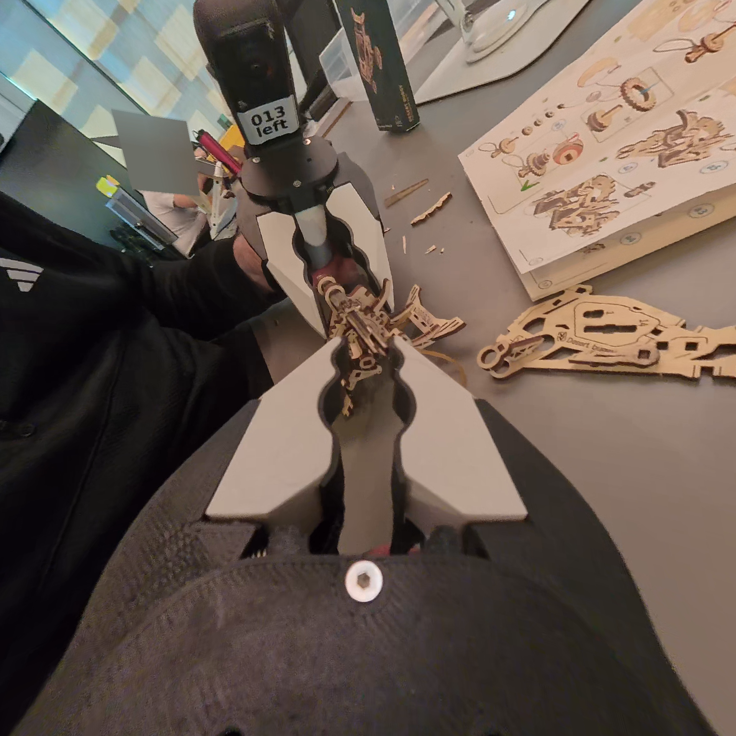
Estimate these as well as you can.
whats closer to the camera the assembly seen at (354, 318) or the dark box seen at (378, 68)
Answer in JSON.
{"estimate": "assembly"}
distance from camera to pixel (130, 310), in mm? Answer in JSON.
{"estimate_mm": 294}
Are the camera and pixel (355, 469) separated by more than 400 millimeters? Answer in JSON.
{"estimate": false}
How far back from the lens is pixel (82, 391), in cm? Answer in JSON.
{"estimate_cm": 20.8}
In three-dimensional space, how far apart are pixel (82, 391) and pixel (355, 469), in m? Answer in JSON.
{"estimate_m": 0.191}
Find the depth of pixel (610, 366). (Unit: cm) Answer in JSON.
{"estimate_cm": 12.9}
